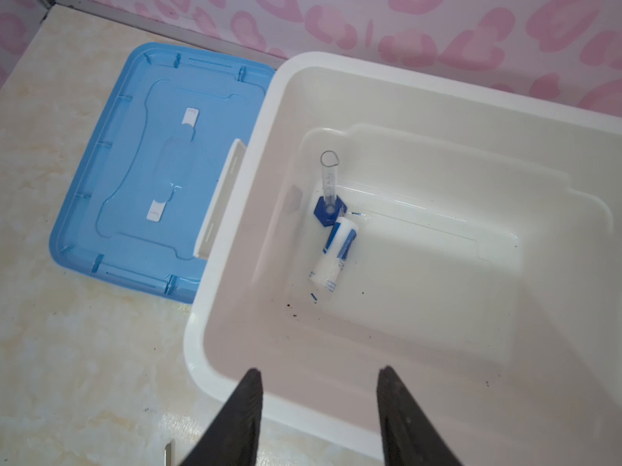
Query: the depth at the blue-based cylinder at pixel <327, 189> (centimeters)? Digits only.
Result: 30.4
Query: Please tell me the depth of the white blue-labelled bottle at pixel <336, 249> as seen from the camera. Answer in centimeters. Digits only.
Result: 30.8
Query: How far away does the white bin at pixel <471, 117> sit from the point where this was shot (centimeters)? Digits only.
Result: 19.8
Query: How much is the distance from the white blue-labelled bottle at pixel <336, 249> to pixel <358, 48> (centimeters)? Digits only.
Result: 27.0
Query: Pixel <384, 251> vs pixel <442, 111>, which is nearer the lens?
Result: pixel <442, 111>
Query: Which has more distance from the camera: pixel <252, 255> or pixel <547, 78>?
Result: pixel <547, 78>
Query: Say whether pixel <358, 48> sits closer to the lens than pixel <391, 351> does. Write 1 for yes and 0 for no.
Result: 0
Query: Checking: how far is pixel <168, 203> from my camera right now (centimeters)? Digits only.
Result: 36.6
